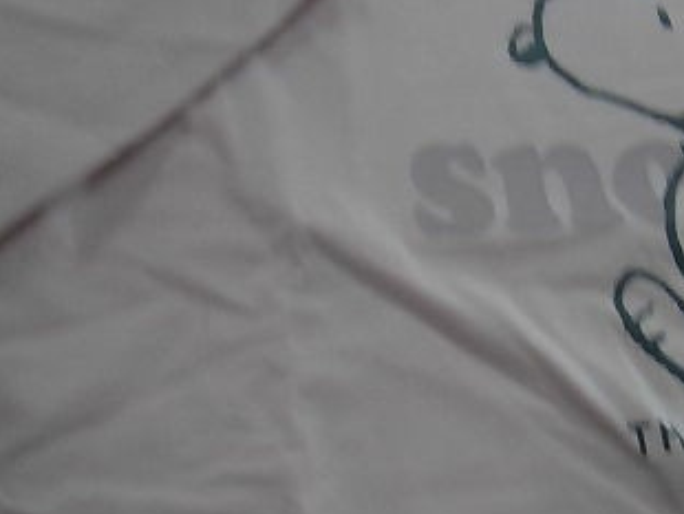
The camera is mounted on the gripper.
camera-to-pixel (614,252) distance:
32.1 cm
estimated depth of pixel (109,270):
29.0 cm
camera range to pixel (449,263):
30.9 cm
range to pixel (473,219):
31.7 cm
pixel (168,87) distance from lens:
31.5 cm
